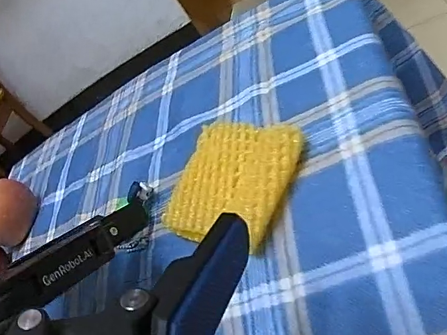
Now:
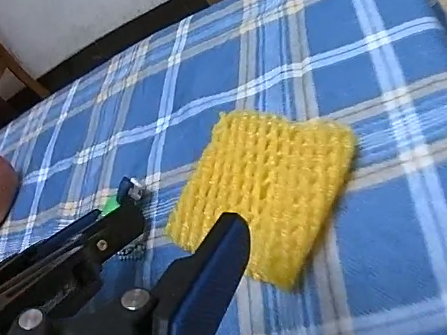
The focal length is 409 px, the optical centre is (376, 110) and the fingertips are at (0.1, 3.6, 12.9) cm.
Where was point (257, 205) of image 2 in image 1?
[230, 192]
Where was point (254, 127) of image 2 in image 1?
[228, 134]
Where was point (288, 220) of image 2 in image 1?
[251, 199]
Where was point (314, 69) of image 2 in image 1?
[277, 85]
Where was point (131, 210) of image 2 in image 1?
[138, 209]
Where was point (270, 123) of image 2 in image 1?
[240, 130]
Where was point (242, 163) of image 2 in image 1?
[219, 162]
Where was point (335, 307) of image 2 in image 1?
[289, 266]
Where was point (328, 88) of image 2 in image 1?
[287, 99]
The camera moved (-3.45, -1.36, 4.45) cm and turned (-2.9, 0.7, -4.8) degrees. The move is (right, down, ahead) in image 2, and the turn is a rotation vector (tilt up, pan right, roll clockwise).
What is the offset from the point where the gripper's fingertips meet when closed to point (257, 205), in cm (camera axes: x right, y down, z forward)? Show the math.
Match in image 1: (230, 192)
Lens distortion: large, but it has little effect on this depth
With the camera's turn undone = (230, 192) rotated by (2.9, -0.7, 4.8) degrees = (220, 158)
Parallax in y = 158 - 205 = -47 px
Pixels from centre = 158 - 110 = 48 px
Depth = (focal length * move down - pixels from centre * move ahead) / parallax = (409 * (-1.36) - 48 * 4.45) / (-47) = (-556.24 - 213.6) / (-47) = -769.84 / (-47) = 16.4 cm
Right of the camera: about -5.0 cm
Down from the camera: about 4.0 cm
From the fingertips = (right, down, depth) - fingertips = (-5.0, 4.0, 16.4) - (0.1, 3.6, 12.9) = (-5.1, 0.4, 3.5) cm
Between the fingers? no
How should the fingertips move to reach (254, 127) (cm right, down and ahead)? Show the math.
Match in image 1: (228, 134)
Lens distortion: too large to triangulate
Depth: about 19.4 cm
Right of the camera: about -6.0 cm
Down from the camera: about 0.8 cm
From the fingertips = (right, down, depth) - fingertips = (-6.0, 0.8, 19.4) - (0.1, 3.6, 12.9) = (-6.1, -2.8, 6.5) cm
Between the fingers? no
